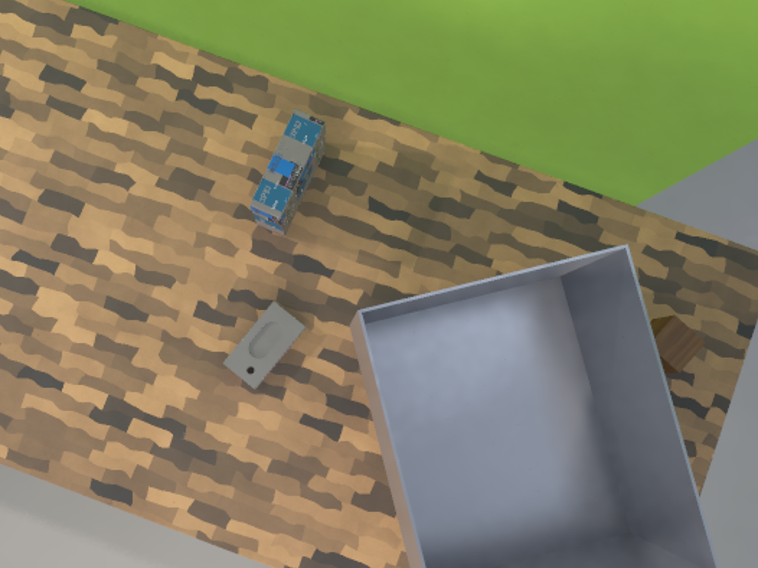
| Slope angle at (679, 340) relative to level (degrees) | 0 |
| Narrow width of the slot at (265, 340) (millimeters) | 23 |
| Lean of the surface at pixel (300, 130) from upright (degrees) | 90 |
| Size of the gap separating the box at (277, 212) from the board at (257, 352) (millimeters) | 76 |
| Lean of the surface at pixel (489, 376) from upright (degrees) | 90 |
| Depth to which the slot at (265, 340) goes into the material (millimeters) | 3 |
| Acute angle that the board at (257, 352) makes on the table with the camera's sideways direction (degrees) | 51 |
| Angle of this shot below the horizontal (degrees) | 80 |
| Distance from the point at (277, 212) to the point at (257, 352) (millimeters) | 157 |
